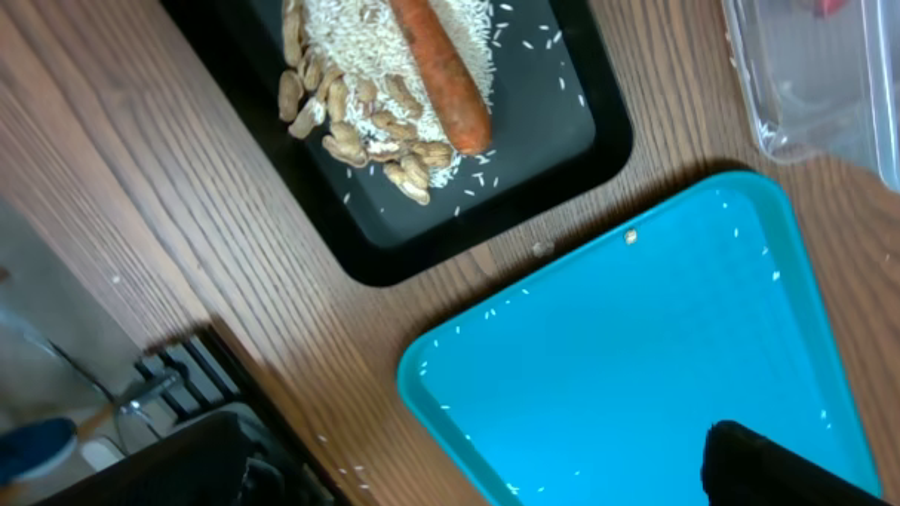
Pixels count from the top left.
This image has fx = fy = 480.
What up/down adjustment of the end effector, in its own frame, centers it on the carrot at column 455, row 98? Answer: 4 cm up.
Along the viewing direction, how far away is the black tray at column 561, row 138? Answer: 30 cm.
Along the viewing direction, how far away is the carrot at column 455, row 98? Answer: 26 cm.
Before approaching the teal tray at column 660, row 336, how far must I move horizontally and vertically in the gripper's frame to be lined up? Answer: 14 cm right / 14 cm down.
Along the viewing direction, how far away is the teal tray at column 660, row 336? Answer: 37 cm.
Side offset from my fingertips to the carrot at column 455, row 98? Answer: 1 cm left.
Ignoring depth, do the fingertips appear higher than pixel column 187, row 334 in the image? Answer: No.
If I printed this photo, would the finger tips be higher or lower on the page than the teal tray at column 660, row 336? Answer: Lower.
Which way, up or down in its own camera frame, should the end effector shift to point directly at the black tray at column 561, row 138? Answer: Up.
